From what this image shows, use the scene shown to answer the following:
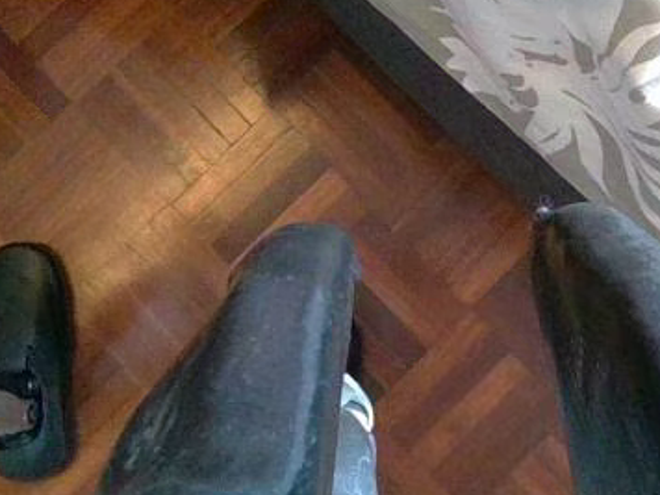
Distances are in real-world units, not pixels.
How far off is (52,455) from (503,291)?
41.9 centimetres

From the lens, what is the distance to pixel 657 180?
0.32 meters

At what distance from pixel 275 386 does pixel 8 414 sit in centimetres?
53.2

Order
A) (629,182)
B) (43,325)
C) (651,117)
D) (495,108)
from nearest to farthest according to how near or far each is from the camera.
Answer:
(651,117), (629,182), (495,108), (43,325)

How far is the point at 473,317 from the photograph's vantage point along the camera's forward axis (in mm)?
679

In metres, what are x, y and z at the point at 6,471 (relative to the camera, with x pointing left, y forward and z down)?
(0.276, 0.686, 0.192)

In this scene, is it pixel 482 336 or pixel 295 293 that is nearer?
pixel 295 293

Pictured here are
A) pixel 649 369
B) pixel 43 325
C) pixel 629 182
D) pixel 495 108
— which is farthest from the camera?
pixel 43 325

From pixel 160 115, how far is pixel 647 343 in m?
0.67

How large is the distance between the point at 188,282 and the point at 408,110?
255 mm

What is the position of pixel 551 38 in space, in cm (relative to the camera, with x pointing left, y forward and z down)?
(-9.2, 29.6, -8.7)

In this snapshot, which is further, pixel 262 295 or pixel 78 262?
pixel 78 262

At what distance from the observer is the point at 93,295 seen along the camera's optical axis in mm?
702

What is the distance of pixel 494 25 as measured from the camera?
1.071 ft

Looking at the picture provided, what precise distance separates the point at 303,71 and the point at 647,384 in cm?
64.1

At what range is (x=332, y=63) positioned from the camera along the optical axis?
0.67 meters

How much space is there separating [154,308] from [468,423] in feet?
1.00

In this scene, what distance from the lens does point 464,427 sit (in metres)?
0.69

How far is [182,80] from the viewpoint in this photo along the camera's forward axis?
0.69 m

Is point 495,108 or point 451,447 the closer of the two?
point 495,108

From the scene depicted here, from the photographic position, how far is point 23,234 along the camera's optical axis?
2.314 ft

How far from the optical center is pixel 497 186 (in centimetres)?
66.9

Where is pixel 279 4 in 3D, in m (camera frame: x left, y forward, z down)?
(0.047, 0.674, -0.222)
